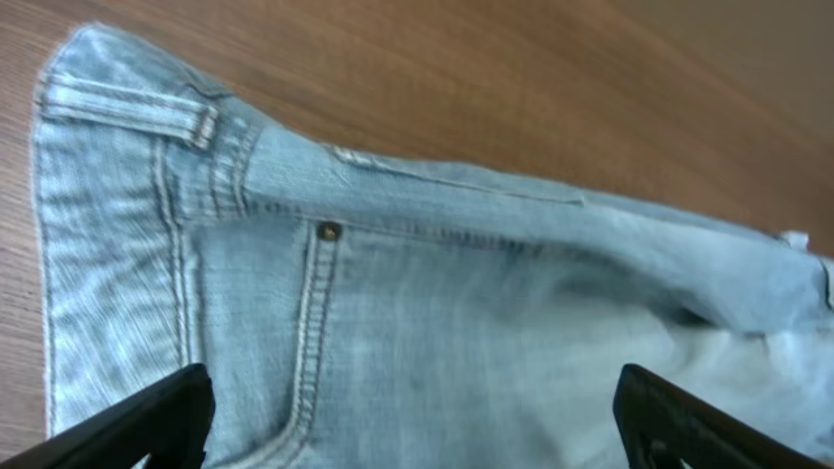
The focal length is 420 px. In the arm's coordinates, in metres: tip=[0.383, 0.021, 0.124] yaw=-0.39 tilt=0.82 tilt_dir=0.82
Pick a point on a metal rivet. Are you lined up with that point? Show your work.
Metal rivet: at (329, 228)
Spot straight below the gripper: (321, 373)
Error right in the picture ≈ -0.003 m
Error up in the picture ≈ 0.076 m
Picture right, in the arm's axes = (cos(yaw), sin(yaw)) = (cos(-0.39), sin(-0.39)) = (0.925, -0.380)
Picture up, in the arm's axes = (-sin(yaw), cos(yaw)) = (0.380, 0.925)
Move = error right × picture right + error up × picture up = -0.003 × (0.925, -0.380) + 0.076 × (0.380, 0.925) = (0.026, 0.071) m
Target = tip + move = (0.383, 0.021) + (0.026, 0.071) = (0.409, 0.092) m
Distance to move = √(0.026² + 0.071²) = 0.076 m
Lined up (within 0.02 m)? 0.076 ≥ 0.02, so no
